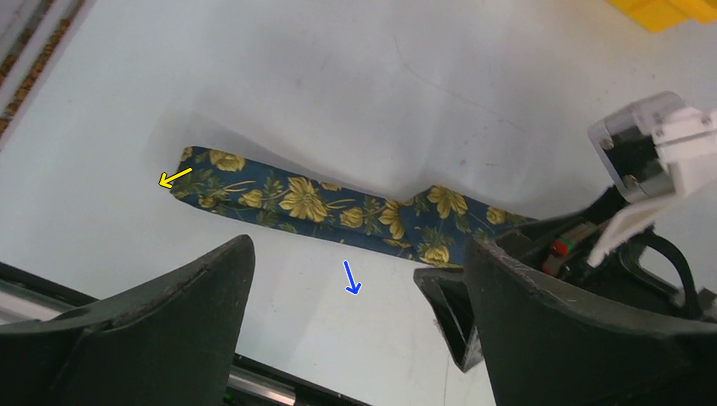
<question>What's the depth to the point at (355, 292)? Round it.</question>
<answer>33 cm.</answer>
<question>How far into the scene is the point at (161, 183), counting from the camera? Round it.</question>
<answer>30 cm.</answer>
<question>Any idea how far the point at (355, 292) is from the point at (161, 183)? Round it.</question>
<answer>19 cm.</answer>
